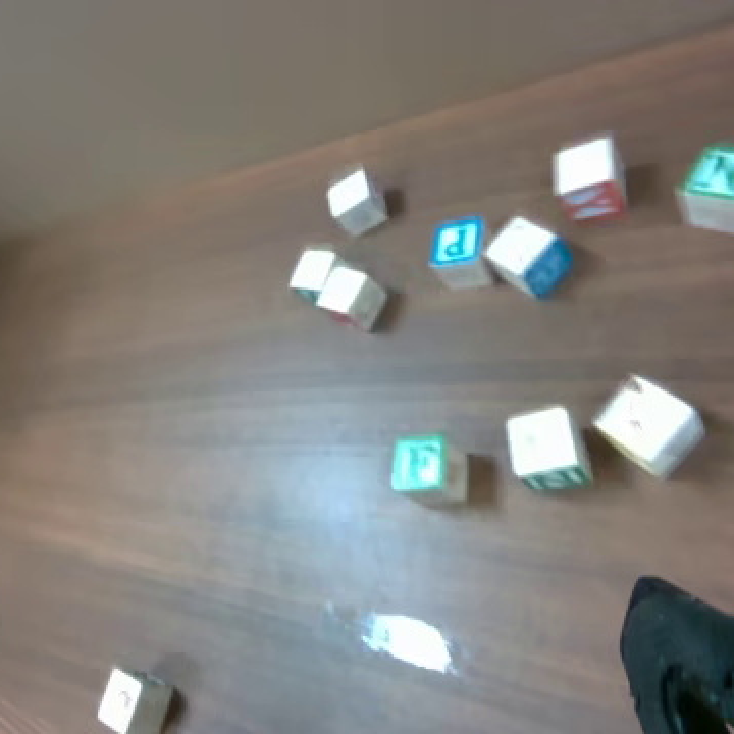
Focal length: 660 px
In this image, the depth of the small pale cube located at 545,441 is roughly 31.2 centimetres.
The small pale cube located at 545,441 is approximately 3.3 centimetres in width.
